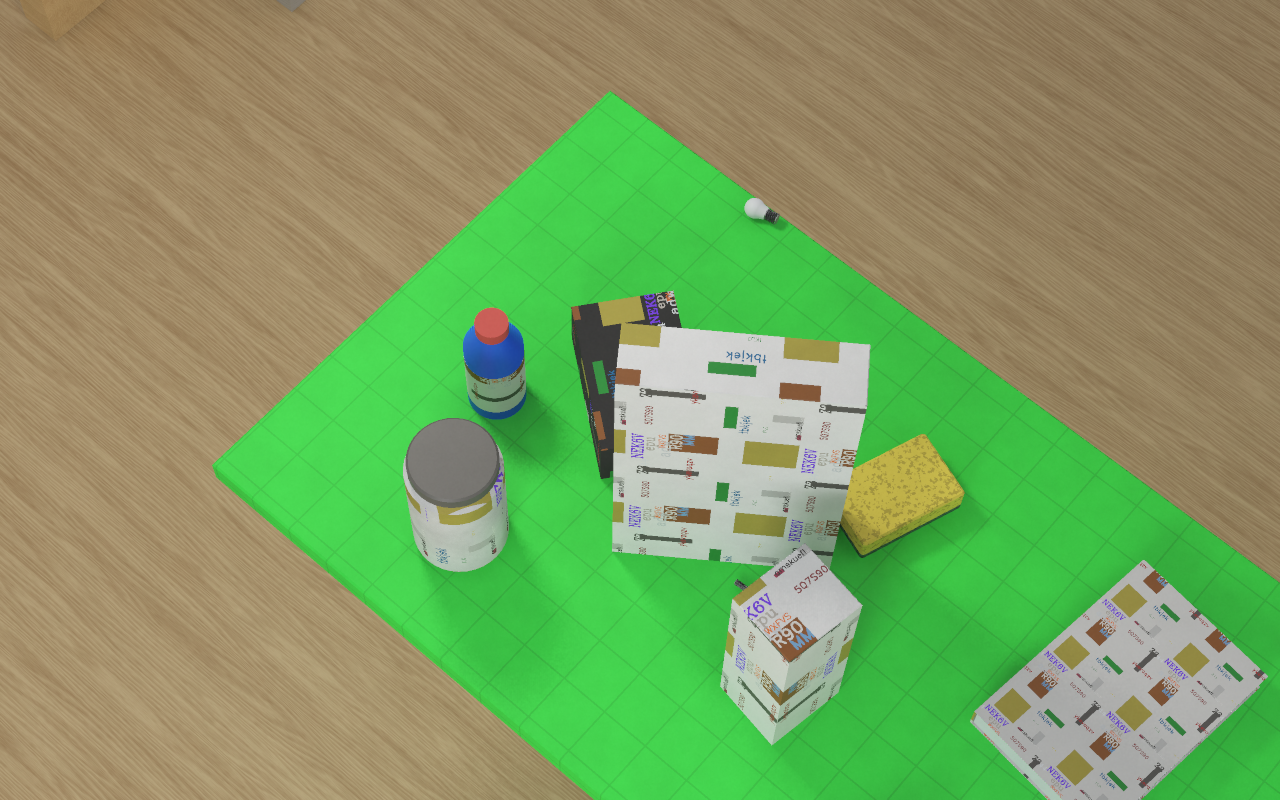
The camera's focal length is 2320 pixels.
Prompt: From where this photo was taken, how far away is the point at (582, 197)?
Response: 2.24 m

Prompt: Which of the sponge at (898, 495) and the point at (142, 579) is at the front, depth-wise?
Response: The sponge at (898, 495)

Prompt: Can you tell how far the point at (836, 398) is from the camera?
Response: 1.77 m

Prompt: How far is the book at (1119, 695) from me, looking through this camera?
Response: 1.99 m

